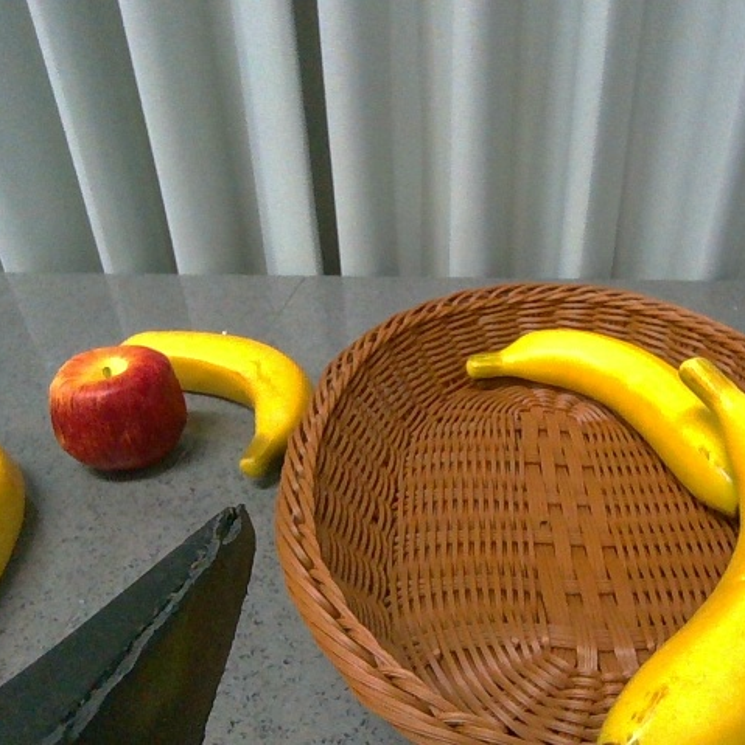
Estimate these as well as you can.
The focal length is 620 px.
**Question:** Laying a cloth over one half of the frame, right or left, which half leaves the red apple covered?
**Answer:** Left.

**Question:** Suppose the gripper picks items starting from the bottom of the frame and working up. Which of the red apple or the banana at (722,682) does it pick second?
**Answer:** The red apple.

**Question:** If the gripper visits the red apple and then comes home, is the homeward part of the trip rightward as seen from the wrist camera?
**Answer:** Yes.

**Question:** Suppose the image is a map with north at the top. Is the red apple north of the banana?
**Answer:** Yes.

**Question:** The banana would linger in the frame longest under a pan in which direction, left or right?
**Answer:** Right.

